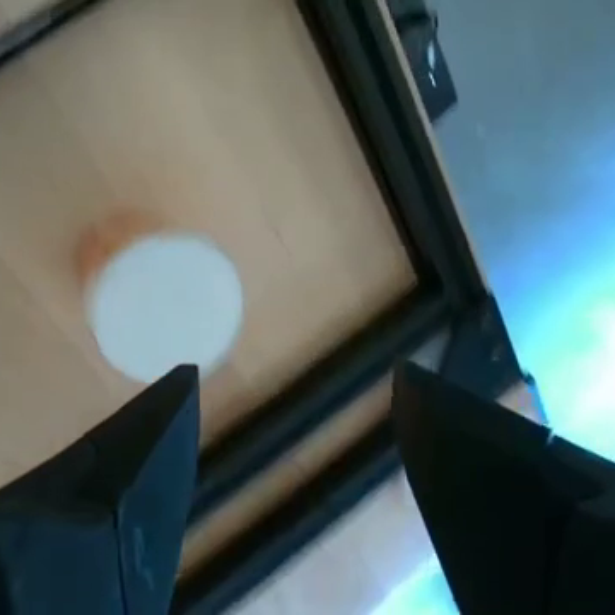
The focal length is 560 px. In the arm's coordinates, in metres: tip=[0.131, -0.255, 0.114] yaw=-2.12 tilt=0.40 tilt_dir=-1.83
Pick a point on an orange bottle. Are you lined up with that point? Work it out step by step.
Orange bottle: at (164, 303)
Going straight down, the gripper lands at: (199, 326)
Offset right in the picture ≈ -0.010 m
Offset up in the picture ≈ 0.008 m
Picture right, in the arm's axes = (cos(yaw), sin(yaw)) = (cos(-2.12), sin(-2.12)) = (-0.522, -0.853)
Picture up, in the arm's axes = (-sin(yaw), cos(yaw)) = (0.853, -0.522)
Move = offset right × picture right + offset up × picture up = -0.010 × (-0.522, -0.853) + 0.008 × (0.853, -0.522) = (0.012, 0.004) m
Target = tip + move = (0.131, -0.255) + (0.012, 0.004) = (0.143, -0.251) m
Length of the move = √(0.012² + 0.004²) = 0.013 m
Lined up (within 0.02 m)? 0.013 < 0.02, so yes
